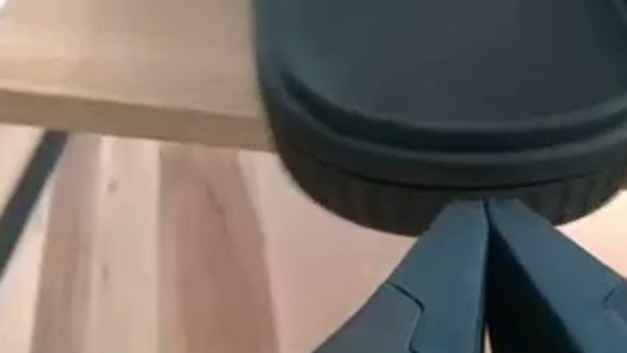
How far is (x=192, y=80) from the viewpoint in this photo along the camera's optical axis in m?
0.164

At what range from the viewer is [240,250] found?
0.309m

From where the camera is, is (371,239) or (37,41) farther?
(371,239)

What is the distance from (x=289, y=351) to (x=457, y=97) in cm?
17.9

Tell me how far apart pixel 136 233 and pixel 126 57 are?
0.155 metres

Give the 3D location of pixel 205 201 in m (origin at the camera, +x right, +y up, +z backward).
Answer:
(-0.046, -0.010, -0.325)

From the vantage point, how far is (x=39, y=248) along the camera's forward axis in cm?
30.5

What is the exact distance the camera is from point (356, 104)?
0.399 ft

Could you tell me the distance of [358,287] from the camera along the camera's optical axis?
0.982 ft

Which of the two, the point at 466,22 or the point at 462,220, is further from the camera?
the point at 466,22

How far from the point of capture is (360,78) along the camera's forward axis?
127mm

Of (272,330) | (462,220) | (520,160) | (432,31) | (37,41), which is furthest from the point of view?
(272,330)

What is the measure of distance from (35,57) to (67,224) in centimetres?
15.9

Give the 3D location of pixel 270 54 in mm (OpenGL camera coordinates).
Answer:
(-8, 23, -133)

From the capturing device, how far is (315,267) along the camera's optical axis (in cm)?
30.5

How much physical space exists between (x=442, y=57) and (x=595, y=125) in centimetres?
3.2

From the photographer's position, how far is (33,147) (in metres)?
0.340

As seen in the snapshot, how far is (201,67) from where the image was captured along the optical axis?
16.7 cm

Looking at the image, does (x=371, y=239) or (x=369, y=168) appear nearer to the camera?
(x=369, y=168)

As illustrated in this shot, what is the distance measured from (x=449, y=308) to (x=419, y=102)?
0.061 m

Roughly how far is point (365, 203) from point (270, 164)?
21.9 centimetres

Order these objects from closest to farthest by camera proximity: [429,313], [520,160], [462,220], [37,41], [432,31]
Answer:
[429,313]
[462,220]
[520,160]
[432,31]
[37,41]

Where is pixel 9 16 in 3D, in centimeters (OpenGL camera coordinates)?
(-7.1, 3.9, -17.5)
